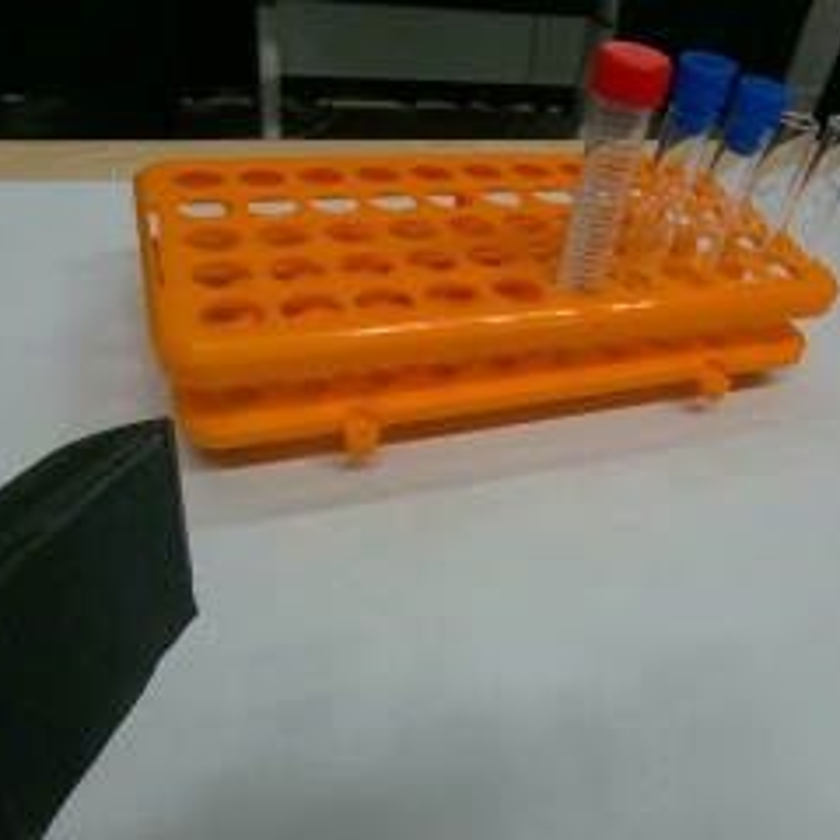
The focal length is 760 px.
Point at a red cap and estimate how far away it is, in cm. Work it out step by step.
Pixel: (631, 68)
Edge pixels: (595, 63), (668, 87)
Apparent size = sqrt((668 - 595)^2 + (87 - 63)^2) = 77 px
Real size ≈ 2.1 cm
Depth = focal length * real size / apparent size = 760 * 2.1 / 77 = 20.7 cm
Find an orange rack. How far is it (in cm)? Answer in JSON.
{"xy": [358, 309], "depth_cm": 23.1}
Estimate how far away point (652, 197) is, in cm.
24.4
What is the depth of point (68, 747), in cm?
6.8
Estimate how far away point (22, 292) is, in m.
0.293
